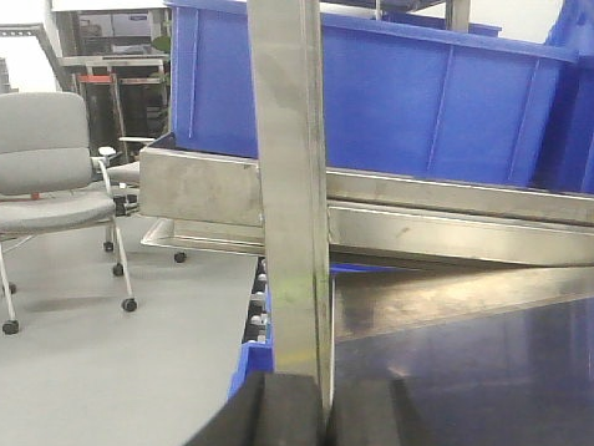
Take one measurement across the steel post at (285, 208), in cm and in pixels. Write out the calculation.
Actual span ≈ 5.9 cm
Opposite edges: (263, 210), (326, 206)
Span in the image = sqrt((326 - 263)^2 + (210 - 206)^2) = 63 px
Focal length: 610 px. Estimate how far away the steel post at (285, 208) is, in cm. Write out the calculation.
Distance from the camera = focal length * actual span / span in the image = 610 * 5.9 / 63 = 57.1 cm
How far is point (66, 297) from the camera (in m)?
2.763
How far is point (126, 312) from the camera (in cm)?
262.8
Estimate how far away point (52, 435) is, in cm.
181.7
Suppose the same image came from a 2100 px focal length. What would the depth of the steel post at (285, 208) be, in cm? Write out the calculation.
Distance from the camera = focal length * actual span / span in the image = 2100 * 5.9 / 63 = 196.7 cm
